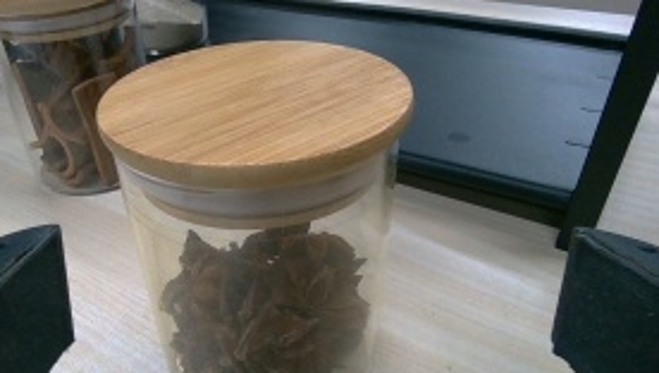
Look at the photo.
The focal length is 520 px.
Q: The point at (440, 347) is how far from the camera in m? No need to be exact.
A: Close to 0.16 meters.
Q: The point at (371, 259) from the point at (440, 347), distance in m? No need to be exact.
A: Estimated: 0.06 meters.
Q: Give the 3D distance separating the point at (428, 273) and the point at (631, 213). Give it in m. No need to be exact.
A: About 0.09 meters apart.
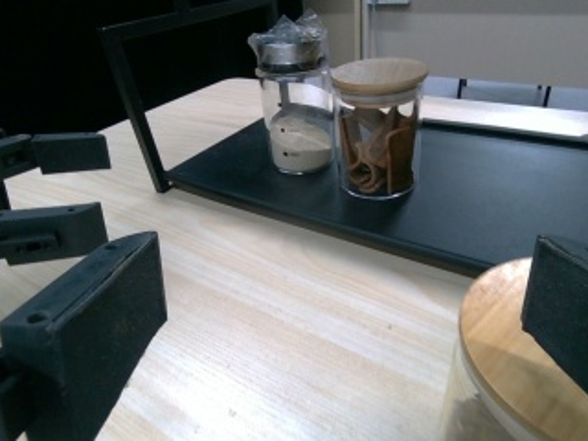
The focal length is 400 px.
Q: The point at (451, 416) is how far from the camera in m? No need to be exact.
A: Close to 0.12 meters.
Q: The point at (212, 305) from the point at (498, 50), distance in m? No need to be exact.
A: Estimated: 1.60 meters.
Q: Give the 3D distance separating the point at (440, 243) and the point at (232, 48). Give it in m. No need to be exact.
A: About 1.30 meters apart.
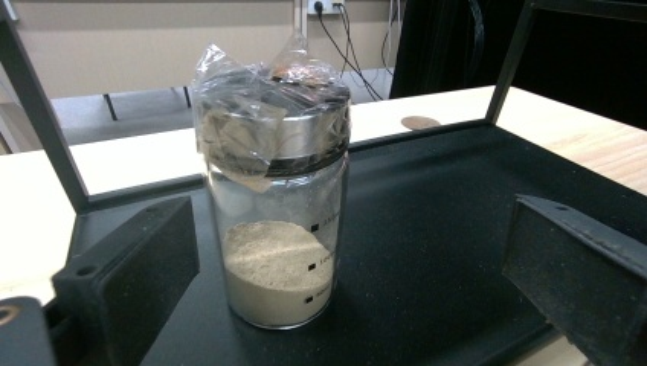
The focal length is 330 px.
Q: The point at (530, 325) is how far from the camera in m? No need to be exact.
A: Close to 0.16 meters.
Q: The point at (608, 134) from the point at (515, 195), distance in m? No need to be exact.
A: Estimated: 0.24 meters.
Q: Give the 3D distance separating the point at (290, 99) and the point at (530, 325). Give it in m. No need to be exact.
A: About 0.16 meters apart.
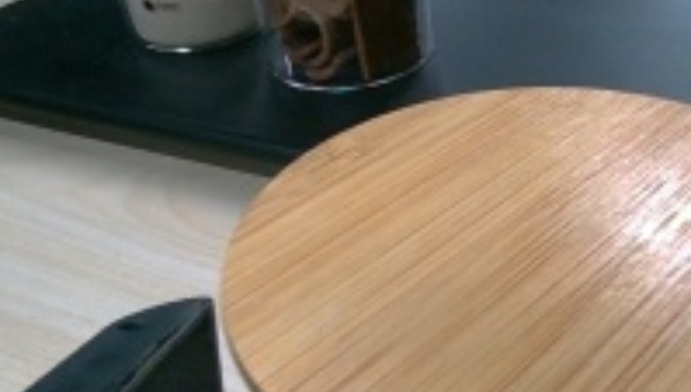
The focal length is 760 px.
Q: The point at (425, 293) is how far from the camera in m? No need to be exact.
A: Close to 0.07 meters.
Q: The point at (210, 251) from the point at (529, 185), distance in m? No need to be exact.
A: Estimated: 0.16 meters.
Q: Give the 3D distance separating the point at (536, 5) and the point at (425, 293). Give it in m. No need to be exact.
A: About 0.28 meters apart.
